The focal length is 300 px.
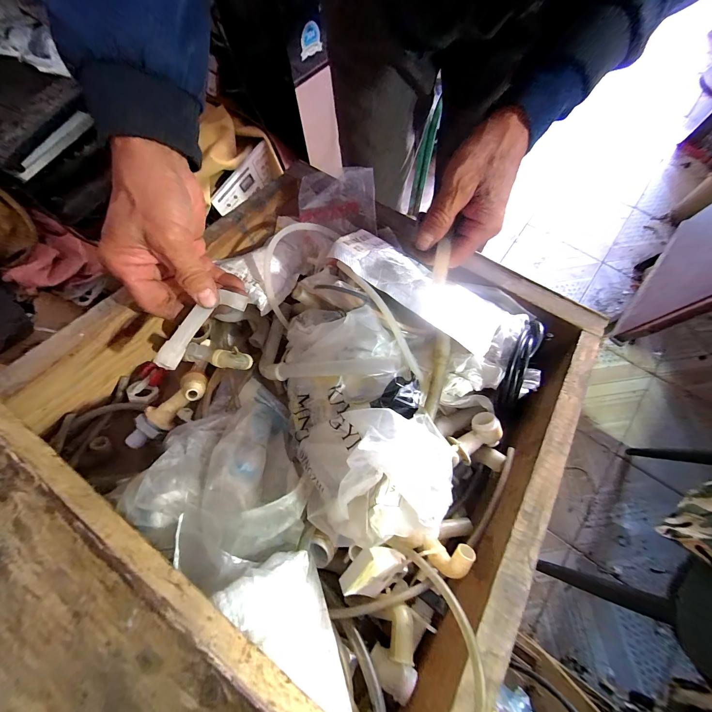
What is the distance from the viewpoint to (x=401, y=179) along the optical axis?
588mm

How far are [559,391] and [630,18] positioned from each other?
29.1cm

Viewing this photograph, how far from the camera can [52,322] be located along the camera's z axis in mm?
882

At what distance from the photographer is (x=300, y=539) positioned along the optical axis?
242 millimetres

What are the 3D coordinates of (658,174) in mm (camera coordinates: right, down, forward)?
(1285, -769, 1281)

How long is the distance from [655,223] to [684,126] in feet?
2.183

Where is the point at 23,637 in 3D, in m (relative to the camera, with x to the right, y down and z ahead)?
(-0.148, 0.125, 0.134)

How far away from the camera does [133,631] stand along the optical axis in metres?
0.132

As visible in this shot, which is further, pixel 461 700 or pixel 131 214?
pixel 131 214

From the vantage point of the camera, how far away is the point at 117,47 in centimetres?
20.1

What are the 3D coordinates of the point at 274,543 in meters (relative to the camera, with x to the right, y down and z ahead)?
(-0.061, 0.141, 0.227)

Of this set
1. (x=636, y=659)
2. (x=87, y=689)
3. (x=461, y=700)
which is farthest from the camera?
(x=636, y=659)

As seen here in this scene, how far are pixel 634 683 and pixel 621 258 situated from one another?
1.256 meters

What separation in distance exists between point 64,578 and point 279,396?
21.3cm

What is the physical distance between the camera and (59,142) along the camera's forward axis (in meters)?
0.857

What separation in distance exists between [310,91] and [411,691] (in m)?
1.306

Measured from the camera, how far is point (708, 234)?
2.616ft

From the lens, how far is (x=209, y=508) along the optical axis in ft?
0.685

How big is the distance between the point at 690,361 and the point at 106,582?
140.9cm

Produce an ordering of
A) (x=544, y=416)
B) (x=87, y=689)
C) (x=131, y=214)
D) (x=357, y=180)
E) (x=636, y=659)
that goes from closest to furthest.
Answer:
1. (x=87, y=689)
2. (x=131, y=214)
3. (x=544, y=416)
4. (x=357, y=180)
5. (x=636, y=659)

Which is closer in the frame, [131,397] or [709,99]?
[131,397]

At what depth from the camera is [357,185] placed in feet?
1.188
